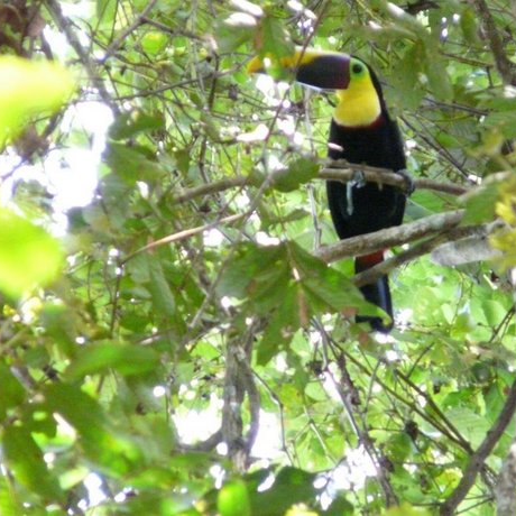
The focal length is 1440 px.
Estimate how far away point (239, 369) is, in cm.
215.2
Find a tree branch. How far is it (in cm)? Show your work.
Location: (330, 175)
Edge pixels: (177, 197), (467, 189)
Span in the image = √((467 - 177)² + (197 - 189)²) = 290 px
True span ≈ 48.6 cm
Distance from the camera = focal length · true span / span in the image = 1440 · 48.6 / 290 = 241.3 cm
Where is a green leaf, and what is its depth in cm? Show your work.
Location: (93, 430)
Edge pixels: (51, 384), (132, 471)
Span in the image = √((132 - 51)² + (471 - 384)²) = 119 px
True span ≈ 14.1 cm
Distance from the camera = focal length · true span / span in the image = 1440 · 14.1 / 119 = 170.6 cm
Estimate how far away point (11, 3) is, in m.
2.182
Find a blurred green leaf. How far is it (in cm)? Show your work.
Location: (111, 360)
Edge pixels: (70, 365), (158, 356)
Span in the image = √((158 - 70)² + (365 - 356)²) = 88 px
True span ≈ 10.4 cm
Distance from the camera = focal length · true span / span in the image = 1440 · 10.4 / 88 = 170.2 cm
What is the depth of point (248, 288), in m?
2.043
